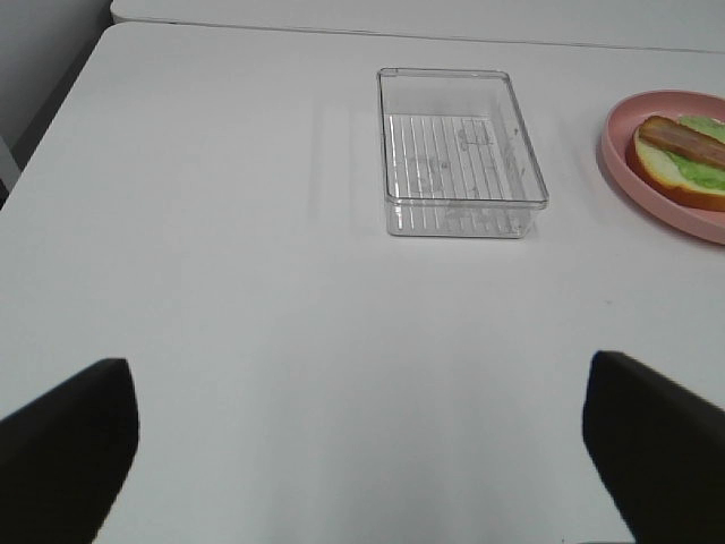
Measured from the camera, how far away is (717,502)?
0.268 feet

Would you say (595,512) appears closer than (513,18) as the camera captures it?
Yes

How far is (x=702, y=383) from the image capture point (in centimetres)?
40.3

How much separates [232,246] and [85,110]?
248 millimetres

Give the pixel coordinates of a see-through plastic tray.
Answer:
[459, 149]

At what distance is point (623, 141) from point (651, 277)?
0.169m

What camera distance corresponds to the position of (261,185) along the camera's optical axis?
51.6cm

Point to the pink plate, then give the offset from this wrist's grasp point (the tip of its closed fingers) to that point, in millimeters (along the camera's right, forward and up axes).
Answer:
(617, 159), offset (241, 405, 114)

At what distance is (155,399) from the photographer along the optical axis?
1.229ft

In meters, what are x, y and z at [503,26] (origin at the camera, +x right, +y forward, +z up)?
(0.186, 0.731, 0.286)

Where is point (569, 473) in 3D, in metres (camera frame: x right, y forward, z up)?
(0.132, 0.356, -0.143)

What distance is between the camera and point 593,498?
347 mm

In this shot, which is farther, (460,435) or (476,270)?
(476,270)

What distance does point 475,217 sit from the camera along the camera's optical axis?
46.8 cm

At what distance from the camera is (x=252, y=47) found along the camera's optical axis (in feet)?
2.196

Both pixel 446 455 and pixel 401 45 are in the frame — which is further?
pixel 401 45

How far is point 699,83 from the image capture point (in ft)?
2.183

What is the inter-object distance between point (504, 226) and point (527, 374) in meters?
0.132

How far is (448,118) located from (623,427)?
52.5 cm
